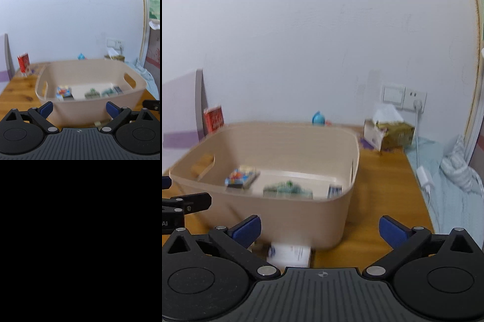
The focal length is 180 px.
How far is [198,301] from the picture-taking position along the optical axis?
3.2 centimetres

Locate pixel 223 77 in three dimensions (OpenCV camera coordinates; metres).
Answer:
(-0.437, -0.377, 0.671)

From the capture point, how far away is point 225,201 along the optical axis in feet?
0.659

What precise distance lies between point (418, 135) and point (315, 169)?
497mm

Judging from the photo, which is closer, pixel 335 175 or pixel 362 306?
pixel 362 306

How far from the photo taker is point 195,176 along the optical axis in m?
0.418

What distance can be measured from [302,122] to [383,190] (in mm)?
465

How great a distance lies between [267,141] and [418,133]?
57.3 cm

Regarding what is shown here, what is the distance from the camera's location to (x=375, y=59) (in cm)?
56.2

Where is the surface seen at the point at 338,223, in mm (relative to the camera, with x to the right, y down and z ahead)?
(19, 77, 218)

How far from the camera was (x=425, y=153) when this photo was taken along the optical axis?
58.6 centimetres

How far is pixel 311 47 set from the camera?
57.6cm

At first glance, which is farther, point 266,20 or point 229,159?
point 266,20

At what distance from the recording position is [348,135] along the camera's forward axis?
1.092 ft

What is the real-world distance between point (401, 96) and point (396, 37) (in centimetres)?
22.7

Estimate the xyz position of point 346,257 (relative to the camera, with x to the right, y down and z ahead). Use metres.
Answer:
(0.034, 0.141, 0.243)

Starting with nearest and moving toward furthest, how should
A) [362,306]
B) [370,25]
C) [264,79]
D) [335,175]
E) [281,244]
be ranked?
1. [362,306]
2. [281,244]
3. [335,175]
4. [370,25]
5. [264,79]

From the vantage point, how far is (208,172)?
333 mm

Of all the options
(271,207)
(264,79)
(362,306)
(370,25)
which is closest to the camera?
(362,306)

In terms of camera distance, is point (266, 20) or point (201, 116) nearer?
point (266, 20)

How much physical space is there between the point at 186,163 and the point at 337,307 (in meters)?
0.346

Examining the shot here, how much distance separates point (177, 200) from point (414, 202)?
1.274 ft

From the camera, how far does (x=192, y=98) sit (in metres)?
0.664
